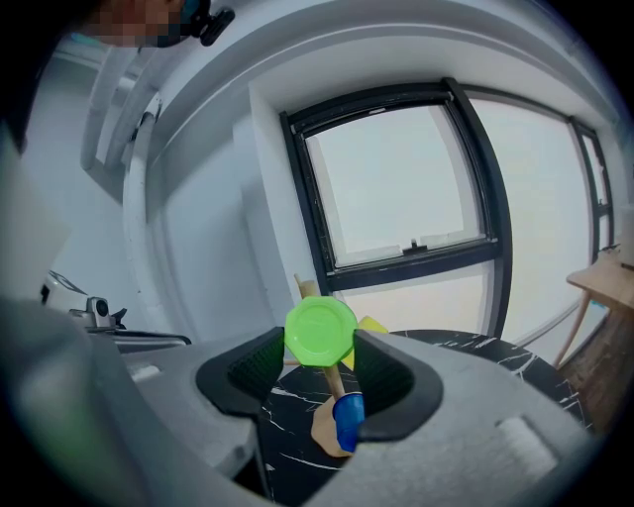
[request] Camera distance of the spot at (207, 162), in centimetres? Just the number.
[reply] 47.4
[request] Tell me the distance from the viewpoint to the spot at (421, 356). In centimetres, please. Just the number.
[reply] 5.2
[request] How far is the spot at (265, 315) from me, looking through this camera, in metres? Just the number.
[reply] 0.486
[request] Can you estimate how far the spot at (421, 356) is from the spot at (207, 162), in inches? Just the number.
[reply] 30.6
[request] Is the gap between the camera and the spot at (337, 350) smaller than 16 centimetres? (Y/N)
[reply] Y
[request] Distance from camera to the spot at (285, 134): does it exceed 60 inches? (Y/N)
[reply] N
